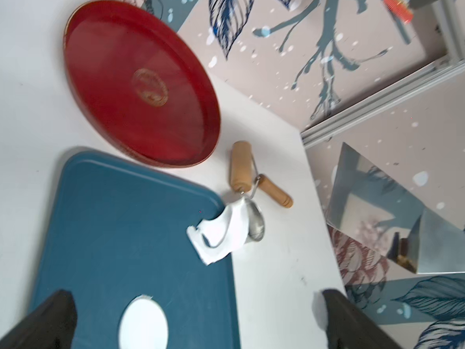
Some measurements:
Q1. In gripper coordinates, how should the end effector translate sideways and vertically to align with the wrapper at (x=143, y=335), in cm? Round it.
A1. Left by 6cm / down by 21cm

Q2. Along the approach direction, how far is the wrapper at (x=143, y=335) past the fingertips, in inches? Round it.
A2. 4in

